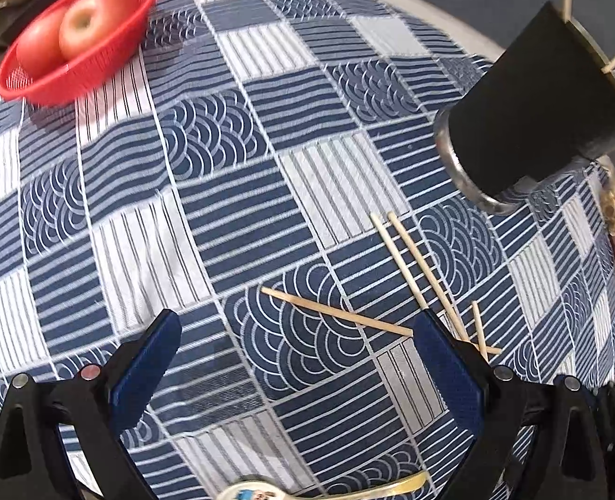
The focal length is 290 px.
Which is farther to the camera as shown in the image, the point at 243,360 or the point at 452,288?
the point at 452,288

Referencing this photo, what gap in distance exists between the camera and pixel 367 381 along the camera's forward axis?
173 mm

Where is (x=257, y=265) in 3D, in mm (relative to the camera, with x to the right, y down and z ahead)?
(-30, 10, 175)

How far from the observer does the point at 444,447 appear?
17.1cm

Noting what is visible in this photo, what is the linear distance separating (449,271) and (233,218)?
15.8 centimetres

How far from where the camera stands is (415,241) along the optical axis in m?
0.198

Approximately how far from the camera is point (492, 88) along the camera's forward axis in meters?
0.149

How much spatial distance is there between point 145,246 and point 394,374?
0.184 meters

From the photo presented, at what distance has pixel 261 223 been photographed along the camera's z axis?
0.594 feet

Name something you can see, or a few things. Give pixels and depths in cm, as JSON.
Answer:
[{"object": "round table", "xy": [249, 188], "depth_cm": 18.4}]

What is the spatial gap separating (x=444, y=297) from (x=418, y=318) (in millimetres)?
92

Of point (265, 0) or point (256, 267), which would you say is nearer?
point (256, 267)

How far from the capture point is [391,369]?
0.581ft

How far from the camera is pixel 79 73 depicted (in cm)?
13.3

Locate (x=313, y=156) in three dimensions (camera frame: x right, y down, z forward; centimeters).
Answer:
(0.5, -6.6, 19.6)

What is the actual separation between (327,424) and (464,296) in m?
0.135

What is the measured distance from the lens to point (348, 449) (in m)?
0.161

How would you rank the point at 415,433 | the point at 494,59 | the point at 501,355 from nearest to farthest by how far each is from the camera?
the point at 415,433, the point at 501,355, the point at 494,59
